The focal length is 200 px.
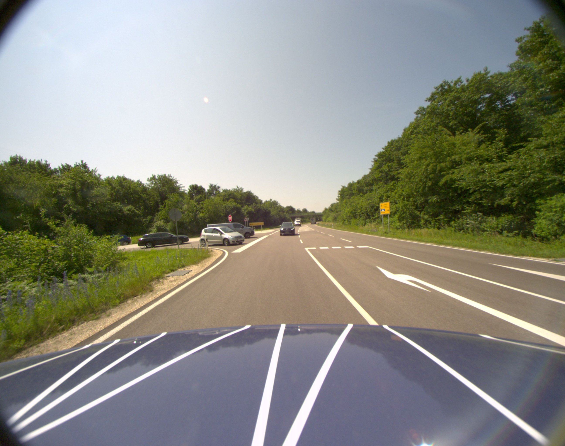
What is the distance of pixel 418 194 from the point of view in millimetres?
19627

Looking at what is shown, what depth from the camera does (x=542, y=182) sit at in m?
10.6

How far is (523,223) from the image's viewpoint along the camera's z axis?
12819 millimetres

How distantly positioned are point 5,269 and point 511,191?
78.4ft

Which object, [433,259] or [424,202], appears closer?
[433,259]

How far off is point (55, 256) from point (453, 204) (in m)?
24.9

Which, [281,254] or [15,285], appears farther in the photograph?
[281,254]

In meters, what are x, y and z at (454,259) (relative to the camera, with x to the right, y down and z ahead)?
(6.74, 1.36, 7.82)

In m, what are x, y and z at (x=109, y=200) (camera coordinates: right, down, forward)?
(-32.99, -4.79, 37.69)

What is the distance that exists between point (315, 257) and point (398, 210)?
15.9 m

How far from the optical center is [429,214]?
21281 millimetres

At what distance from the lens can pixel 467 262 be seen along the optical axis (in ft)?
24.1

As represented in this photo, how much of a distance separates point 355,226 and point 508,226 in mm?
24192

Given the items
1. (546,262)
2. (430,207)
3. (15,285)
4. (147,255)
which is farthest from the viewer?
(430,207)

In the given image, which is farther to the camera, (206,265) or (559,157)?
(559,157)

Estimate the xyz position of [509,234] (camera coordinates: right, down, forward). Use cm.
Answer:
(1434, 57, 1263)

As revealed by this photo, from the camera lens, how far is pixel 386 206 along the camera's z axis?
21.1 m

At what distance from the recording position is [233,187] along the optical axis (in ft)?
235

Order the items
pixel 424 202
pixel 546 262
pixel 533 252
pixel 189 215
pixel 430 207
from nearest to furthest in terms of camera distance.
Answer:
pixel 546 262, pixel 533 252, pixel 430 207, pixel 424 202, pixel 189 215

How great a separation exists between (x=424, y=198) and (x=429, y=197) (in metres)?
2.73

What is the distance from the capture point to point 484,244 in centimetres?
1021

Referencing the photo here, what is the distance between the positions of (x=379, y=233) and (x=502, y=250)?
43.5 ft

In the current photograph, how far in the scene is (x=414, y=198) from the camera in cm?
2367
